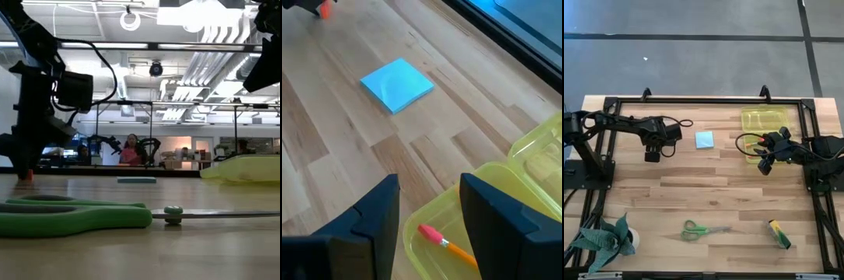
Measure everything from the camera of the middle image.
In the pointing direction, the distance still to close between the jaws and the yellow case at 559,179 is 17 cm.
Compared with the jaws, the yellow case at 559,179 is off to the right.
